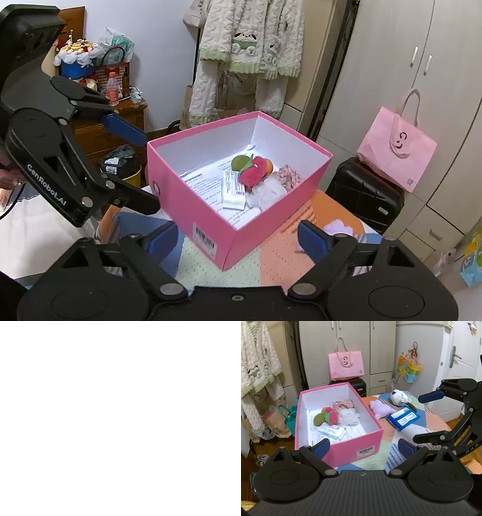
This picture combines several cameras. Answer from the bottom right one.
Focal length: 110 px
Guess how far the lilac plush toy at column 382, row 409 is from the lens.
Around 16.7 in.
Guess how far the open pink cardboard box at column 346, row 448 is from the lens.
Around 9.4 in.
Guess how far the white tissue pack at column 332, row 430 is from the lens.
Around 13.9 in.
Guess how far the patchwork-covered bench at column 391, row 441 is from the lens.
Around 13.9 in.
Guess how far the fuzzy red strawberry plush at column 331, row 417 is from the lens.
Around 14.2 in.
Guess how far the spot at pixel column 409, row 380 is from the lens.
Around 39.5 in.
